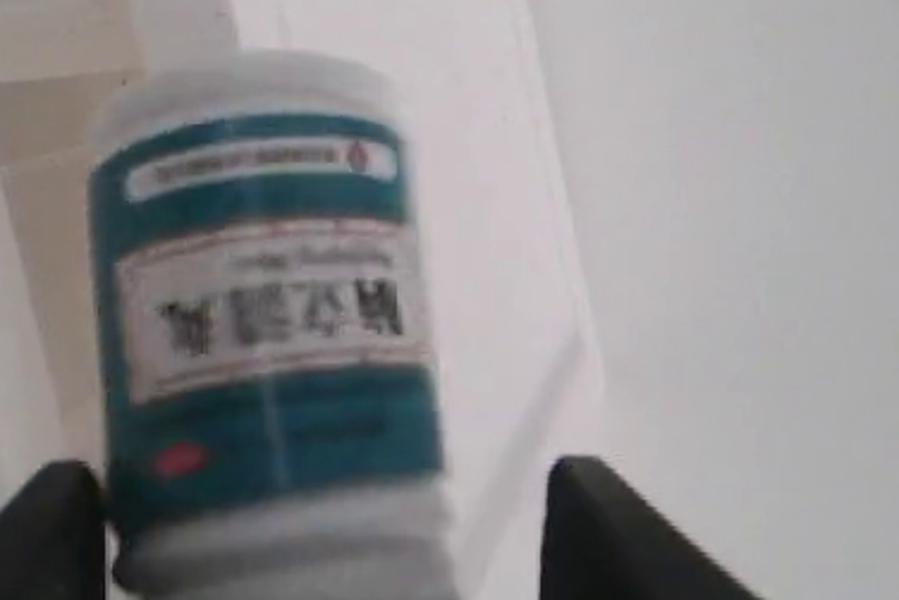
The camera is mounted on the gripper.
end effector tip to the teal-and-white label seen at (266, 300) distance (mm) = 28
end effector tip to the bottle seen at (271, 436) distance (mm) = 18
